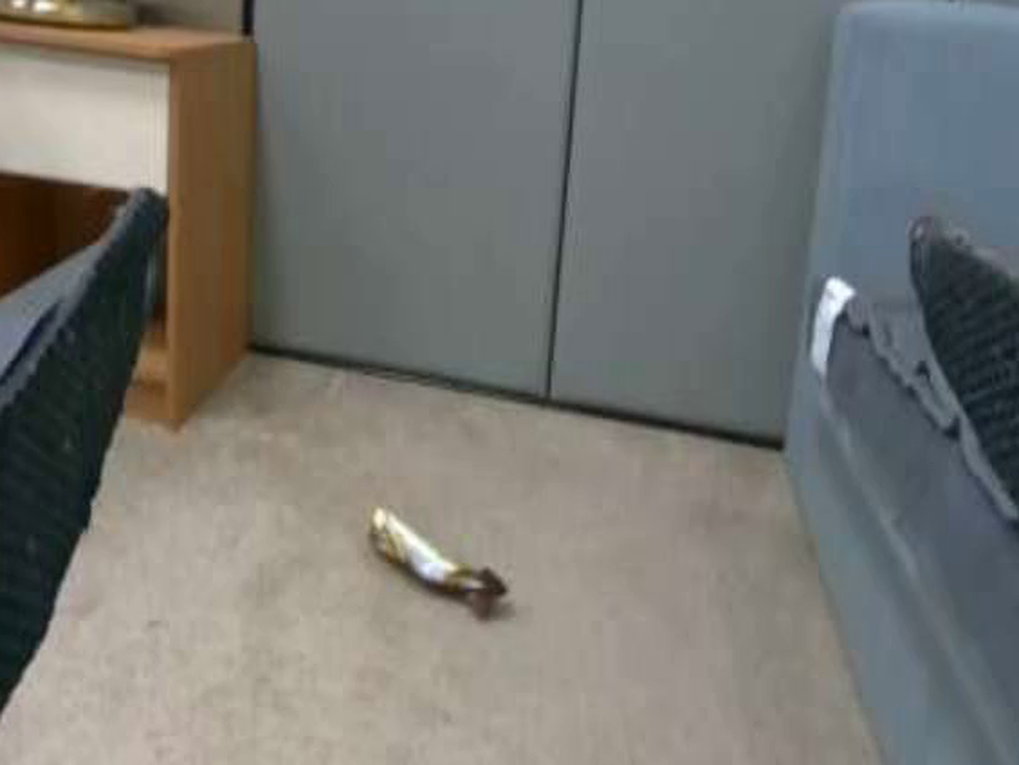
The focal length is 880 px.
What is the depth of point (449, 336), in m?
1.537
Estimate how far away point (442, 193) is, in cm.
149.2
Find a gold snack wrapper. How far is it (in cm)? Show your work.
Position in the image: (397, 542)
Opposite edges: (370, 525), (497, 600)
Apparent size = √((497 − 370)² + (600 − 525)²) = 147 px
Actual size ≈ 17.4 cm
Depth = focal length × actual size / apparent size = 880 × 17.4 / 147 = 104.2 cm
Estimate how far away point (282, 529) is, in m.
1.096
